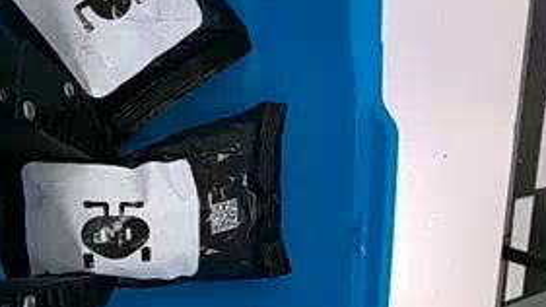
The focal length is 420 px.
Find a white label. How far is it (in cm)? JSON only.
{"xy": [113, 220], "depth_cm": 17.2}
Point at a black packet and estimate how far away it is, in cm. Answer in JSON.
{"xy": [230, 148], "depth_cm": 18.5}
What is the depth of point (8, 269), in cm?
17.8
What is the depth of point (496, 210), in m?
0.309
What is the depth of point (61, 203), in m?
0.170
